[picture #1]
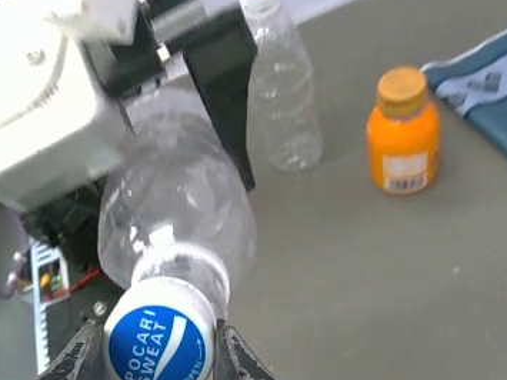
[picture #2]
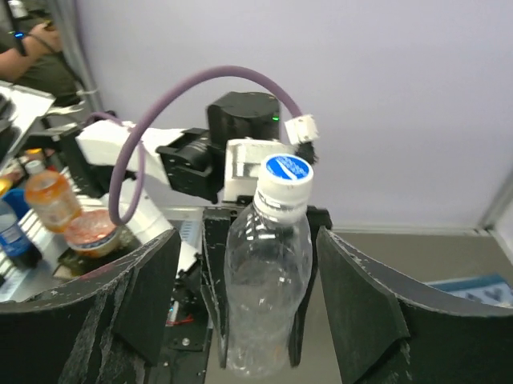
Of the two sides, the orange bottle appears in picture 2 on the left.
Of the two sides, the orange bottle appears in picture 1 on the right.
